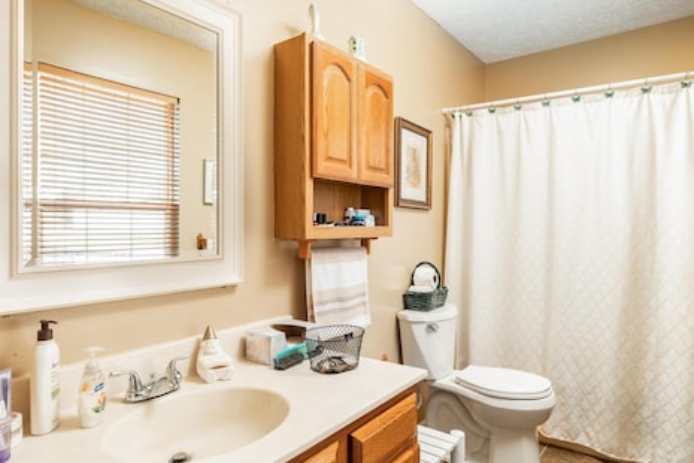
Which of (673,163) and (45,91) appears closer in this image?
(45,91)

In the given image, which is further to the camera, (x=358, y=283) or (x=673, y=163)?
(x=673, y=163)

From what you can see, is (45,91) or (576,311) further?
(576,311)

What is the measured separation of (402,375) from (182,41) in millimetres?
1155

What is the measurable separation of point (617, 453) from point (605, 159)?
1.49 meters

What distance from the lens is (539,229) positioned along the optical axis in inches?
102

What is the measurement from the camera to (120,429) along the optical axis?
96cm

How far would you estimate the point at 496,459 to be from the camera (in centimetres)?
219

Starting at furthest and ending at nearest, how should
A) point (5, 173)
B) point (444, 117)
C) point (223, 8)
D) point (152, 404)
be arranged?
point (444, 117) → point (223, 8) → point (152, 404) → point (5, 173)

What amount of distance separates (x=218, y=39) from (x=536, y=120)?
1.93 meters

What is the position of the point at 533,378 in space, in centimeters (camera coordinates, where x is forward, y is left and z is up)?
(225, -88, -70)

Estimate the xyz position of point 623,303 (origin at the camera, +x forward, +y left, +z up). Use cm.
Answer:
(240, -138, -36)

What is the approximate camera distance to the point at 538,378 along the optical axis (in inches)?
88.4

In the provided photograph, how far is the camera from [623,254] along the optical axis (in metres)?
2.40

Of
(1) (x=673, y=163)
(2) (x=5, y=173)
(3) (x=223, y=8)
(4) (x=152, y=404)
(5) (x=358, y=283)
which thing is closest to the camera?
(2) (x=5, y=173)

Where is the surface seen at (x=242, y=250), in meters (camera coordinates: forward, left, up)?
(1.43, 0.34, -0.06)

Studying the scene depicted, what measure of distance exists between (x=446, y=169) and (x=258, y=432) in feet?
6.98

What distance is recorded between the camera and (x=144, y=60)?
1160mm

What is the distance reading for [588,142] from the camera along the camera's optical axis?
2491 millimetres

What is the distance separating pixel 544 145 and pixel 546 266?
2.20 feet

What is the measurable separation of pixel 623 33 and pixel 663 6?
0.98 feet

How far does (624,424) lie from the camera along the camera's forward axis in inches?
94.7

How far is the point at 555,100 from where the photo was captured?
8.42ft
